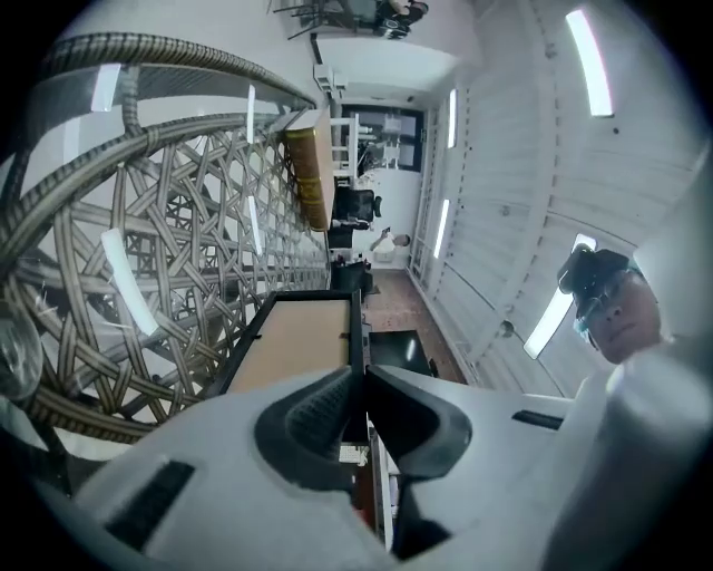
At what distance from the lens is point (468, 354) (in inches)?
96.14

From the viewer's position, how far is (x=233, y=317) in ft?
0.452

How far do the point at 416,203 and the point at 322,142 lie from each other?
17.485 ft

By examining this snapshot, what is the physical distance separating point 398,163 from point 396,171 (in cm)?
24.8

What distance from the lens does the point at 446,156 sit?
3149 millimetres

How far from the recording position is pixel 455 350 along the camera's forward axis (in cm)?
254.1

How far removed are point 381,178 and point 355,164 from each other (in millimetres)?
3584

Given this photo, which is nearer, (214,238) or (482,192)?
(214,238)

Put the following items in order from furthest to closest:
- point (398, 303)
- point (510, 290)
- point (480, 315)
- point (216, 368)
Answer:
1. point (398, 303)
2. point (480, 315)
3. point (510, 290)
4. point (216, 368)

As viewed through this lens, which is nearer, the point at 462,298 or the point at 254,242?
the point at 254,242

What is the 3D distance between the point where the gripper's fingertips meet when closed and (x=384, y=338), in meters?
2.278

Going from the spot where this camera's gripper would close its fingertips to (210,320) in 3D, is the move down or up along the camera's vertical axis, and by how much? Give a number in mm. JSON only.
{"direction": "up", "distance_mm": 24}

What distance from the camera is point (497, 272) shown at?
2139 millimetres

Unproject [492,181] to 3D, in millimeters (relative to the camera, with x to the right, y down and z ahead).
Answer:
(2169, -1631, 1996)

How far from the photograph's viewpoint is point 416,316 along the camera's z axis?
11.495 feet

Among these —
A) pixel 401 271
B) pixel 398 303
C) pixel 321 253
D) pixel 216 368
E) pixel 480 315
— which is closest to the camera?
pixel 216 368

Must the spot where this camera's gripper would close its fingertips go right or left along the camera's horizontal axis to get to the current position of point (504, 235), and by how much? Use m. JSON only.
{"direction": "right", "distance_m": 2.154}

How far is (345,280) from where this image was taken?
2777mm

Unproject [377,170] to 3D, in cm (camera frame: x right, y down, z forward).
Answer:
(59.4, -325.6, 427.7)

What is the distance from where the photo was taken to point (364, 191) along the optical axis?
2386 mm

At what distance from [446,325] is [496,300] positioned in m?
1.417

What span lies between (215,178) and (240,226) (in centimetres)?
5.3

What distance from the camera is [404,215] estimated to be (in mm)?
4872

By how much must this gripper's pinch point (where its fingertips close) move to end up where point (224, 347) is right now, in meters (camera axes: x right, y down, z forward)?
(-0.124, 0.003, 0.011)

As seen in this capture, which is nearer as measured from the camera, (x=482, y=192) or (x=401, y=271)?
(x=482, y=192)

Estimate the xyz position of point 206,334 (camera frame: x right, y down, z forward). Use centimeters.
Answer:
(-11.6, 3.9, 10.3)

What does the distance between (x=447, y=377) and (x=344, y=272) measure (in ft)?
7.672
